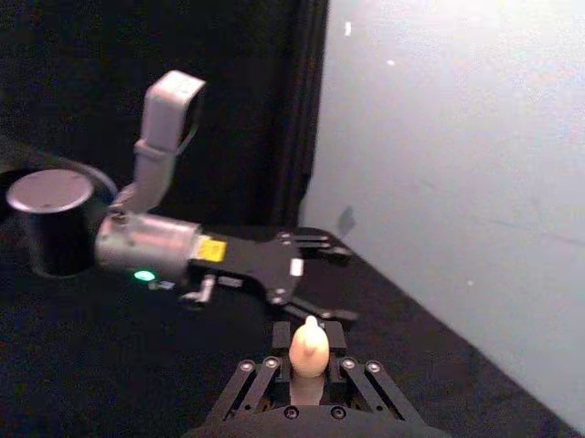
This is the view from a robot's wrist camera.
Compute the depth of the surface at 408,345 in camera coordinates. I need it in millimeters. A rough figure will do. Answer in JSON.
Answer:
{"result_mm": 461}
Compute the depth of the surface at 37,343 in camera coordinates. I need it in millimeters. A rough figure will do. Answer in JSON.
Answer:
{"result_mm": 382}
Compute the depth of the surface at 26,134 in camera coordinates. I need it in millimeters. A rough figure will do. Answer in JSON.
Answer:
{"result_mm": 740}
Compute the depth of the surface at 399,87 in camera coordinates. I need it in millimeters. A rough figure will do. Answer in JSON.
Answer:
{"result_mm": 630}
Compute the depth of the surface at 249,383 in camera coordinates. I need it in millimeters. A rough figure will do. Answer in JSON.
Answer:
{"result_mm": 124}
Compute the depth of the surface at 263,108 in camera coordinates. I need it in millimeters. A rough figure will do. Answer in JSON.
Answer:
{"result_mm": 907}
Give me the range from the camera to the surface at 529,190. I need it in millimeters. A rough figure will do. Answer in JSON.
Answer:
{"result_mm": 418}
